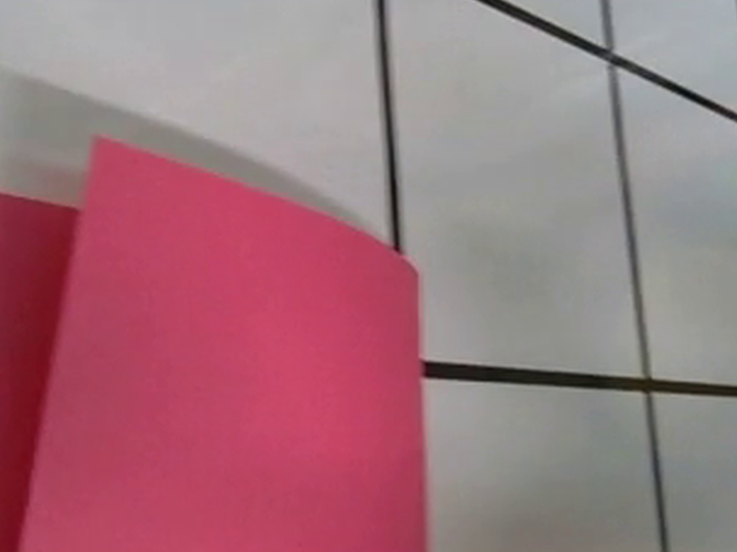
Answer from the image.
Prompt: What's the camera depth reading for the paper seen at [224, 460]?
A. 16.9 cm
B. 5.8 cm
C. 9.9 cm
Response: A

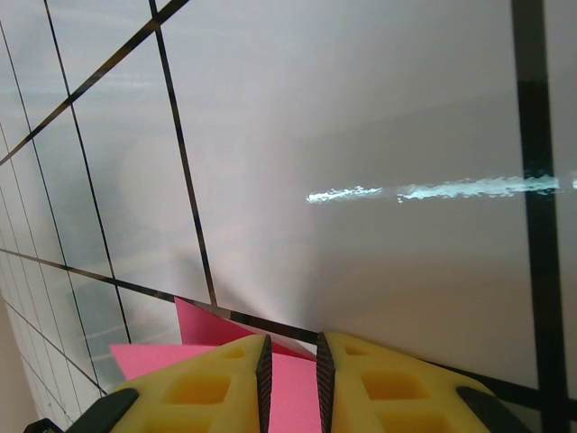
Prompt: What's the camera depth reading for the paper seen at [199, 325]?
A. 13.7 cm
B. 3.3 cm
C. 8.5 cm
D. 5.3 cm
Response: A

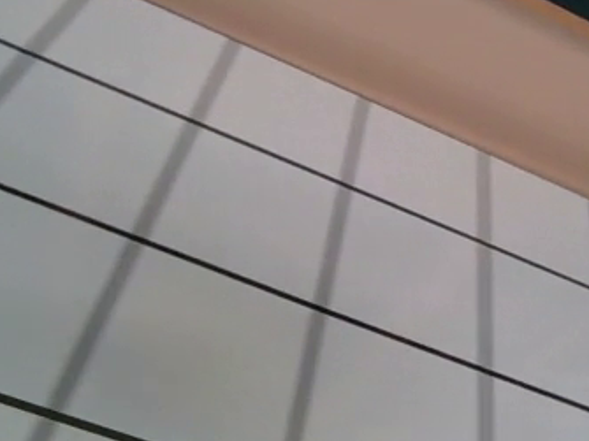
Prompt: What's the camera depth reading for pixel [299, 153]?
A. 10.3 cm
B. 44.0 cm
C. 21.3 cm
Response: B

